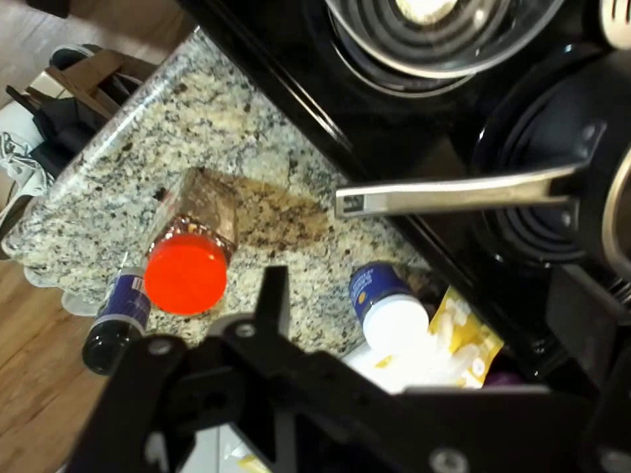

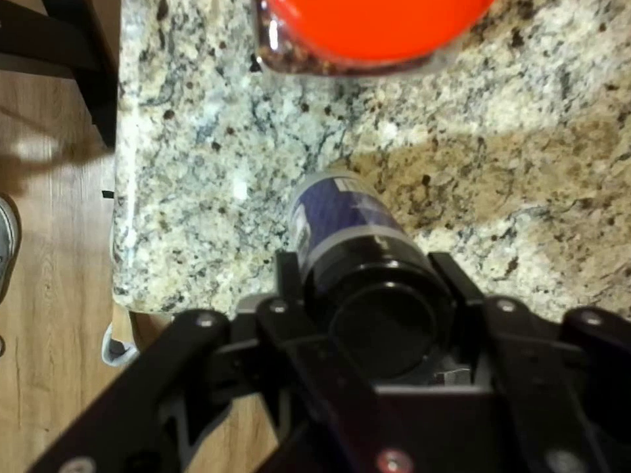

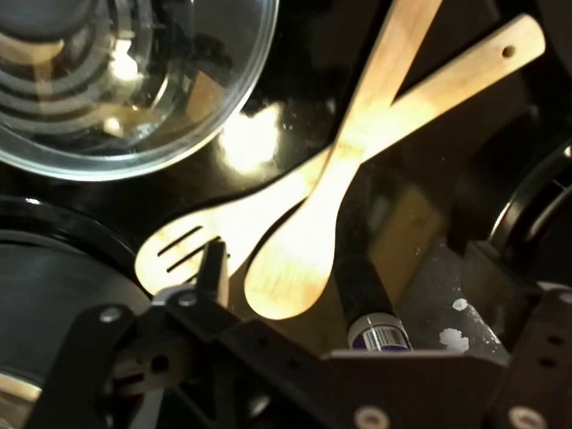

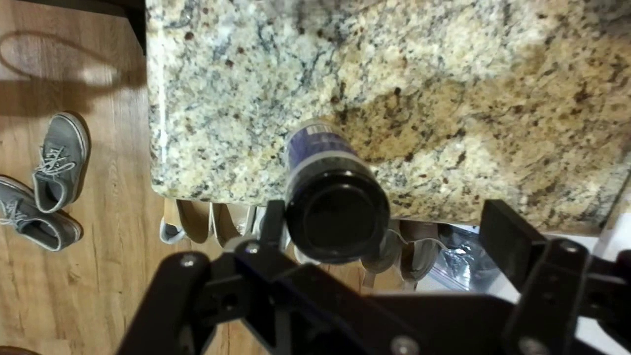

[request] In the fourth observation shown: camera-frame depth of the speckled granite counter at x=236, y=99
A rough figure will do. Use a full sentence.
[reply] The speckled granite counter at x=236, y=99 appears at a camera distance of 24 cm.
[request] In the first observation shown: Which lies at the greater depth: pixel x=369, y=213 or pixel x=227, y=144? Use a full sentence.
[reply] Of pixel x=369, y=213 and pixel x=227, y=144, the more distant from the viewpoint is pixel x=227, y=144.
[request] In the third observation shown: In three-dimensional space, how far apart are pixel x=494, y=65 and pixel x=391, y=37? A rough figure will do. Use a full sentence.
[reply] The real-world distance between pixel x=494, y=65 and pixel x=391, y=37 is approximately 7 cm.
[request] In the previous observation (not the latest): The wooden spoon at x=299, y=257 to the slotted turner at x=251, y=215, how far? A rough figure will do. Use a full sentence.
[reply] The distance of the wooden spoon at x=299, y=257 from the slotted turner at x=251, y=215 is about 5 cm.
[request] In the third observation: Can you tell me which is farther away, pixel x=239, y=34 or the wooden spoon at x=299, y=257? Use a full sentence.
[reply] As for pixel x=239, y=34 and the wooden spoon at x=299, y=257, the farther away is the wooden spoon at x=299, y=257.
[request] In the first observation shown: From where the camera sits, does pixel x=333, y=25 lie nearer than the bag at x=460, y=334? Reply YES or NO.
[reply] YES
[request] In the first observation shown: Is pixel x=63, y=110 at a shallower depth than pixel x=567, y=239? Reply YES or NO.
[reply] NO
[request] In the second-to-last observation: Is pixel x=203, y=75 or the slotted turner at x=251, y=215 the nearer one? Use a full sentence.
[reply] Comparing pixel x=203, y=75 with the slotted turner at x=251, y=215, the nearer to the camera is pixel x=203, y=75.
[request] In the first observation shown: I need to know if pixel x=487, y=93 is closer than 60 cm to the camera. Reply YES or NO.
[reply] YES
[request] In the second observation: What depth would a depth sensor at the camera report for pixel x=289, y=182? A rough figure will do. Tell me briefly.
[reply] The image puts pixel x=289, y=182 at a depth of 25 cm.
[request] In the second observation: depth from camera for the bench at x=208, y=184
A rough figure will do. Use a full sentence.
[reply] The distance between the lens and the bench at x=208, y=184 is 25 cm.
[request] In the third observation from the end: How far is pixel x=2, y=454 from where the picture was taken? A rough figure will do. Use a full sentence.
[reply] The estimated depth of pixel x=2, y=454 from the camera is 125 cm.
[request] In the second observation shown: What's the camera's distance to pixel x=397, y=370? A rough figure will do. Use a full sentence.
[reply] Relative to the camera, pixel x=397, y=370 sits at a depth of 14 cm.
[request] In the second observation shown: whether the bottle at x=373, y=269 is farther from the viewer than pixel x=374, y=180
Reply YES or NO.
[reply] NO
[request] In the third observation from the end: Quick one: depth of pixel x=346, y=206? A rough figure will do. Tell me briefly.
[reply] Pixel x=346, y=206 appears at a camera distance of 18 cm.
